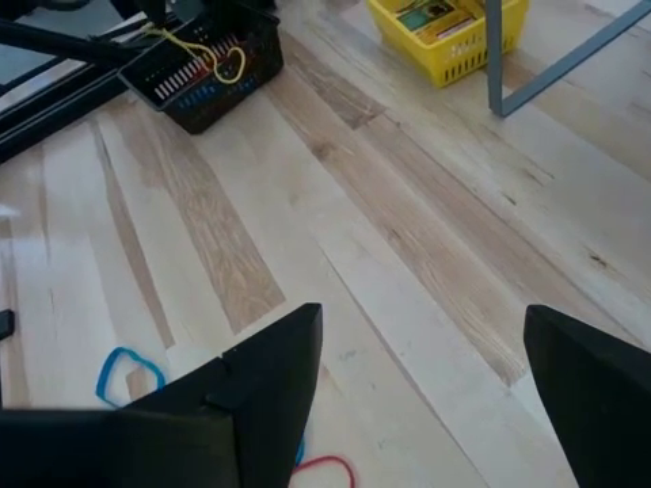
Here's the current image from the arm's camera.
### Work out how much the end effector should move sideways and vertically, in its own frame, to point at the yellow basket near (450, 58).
Right by 4.8 cm; up by 7.4 cm.

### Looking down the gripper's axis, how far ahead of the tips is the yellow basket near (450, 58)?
32.5 cm.

